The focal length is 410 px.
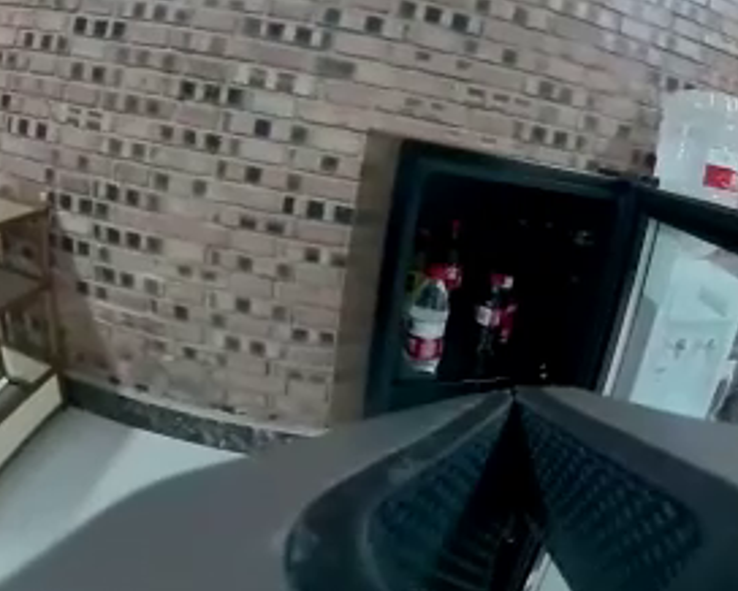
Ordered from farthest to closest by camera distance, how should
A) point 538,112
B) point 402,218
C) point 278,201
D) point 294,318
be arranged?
1. point 294,318
2. point 278,201
3. point 538,112
4. point 402,218

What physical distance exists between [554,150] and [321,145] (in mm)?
623

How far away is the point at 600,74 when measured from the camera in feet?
2.877

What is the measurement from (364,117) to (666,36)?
2.998ft

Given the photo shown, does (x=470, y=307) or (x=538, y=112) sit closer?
(x=470, y=307)

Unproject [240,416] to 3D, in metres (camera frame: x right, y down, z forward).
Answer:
(-0.406, 0.382, 1.377)

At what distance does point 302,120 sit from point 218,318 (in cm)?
60.7

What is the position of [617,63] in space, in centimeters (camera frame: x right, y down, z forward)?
(66.0, -62.0, 85.9)

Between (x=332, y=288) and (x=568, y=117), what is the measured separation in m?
0.802

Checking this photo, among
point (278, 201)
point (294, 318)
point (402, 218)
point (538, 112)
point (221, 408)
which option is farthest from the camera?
point (221, 408)

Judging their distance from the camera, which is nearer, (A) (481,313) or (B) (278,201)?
(A) (481,313)

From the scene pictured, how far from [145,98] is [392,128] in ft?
2.201

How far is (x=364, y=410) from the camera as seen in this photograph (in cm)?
60.8

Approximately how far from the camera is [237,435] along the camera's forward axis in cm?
138.2

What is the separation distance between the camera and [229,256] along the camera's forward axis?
116.5 cm

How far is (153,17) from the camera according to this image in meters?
0.929

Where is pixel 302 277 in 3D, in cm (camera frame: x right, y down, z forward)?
(-18.0, -4.5, 117.3)

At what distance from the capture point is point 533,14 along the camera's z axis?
0.833 metres

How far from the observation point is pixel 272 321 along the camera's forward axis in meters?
1.234

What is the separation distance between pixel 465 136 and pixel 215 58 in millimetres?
680

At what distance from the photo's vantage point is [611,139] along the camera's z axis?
94.8 cm

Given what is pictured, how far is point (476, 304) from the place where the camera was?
759 millimetres

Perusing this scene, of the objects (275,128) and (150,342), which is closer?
(275,128)
